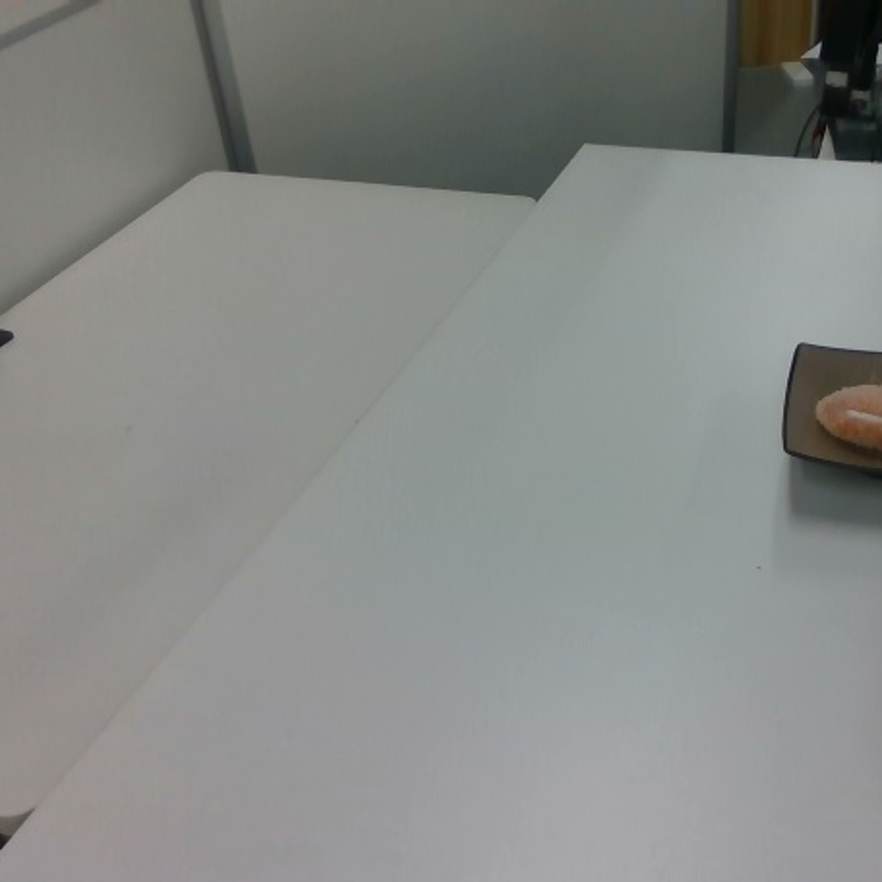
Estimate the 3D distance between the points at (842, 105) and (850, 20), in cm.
7.2
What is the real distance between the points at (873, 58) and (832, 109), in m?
0.101
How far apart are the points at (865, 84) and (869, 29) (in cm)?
10.3
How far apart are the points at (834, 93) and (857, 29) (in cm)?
5.6
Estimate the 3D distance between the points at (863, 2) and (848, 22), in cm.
1.7
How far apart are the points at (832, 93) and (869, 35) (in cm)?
4.9
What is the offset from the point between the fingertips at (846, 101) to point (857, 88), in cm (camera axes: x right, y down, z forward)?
1.9, -2.2, 3.2
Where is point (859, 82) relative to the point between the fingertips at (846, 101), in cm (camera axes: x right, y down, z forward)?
2.0, -2.6, 2.9
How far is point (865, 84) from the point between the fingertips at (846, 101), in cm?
4.4
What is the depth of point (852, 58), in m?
0.901
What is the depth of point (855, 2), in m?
0.885
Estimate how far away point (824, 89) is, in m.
0.944
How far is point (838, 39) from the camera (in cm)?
92.8
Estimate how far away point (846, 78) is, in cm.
92.7
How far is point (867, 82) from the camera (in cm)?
101.6
